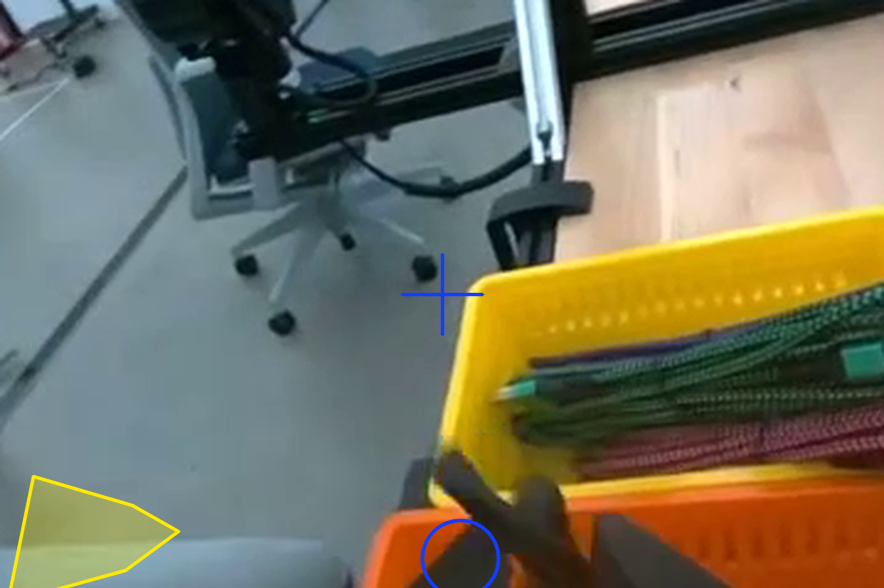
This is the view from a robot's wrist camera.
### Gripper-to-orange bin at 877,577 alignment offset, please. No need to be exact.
Right by 9 centimetres and down by 6 centimetres.

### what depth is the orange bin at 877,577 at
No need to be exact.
20 centimetres.

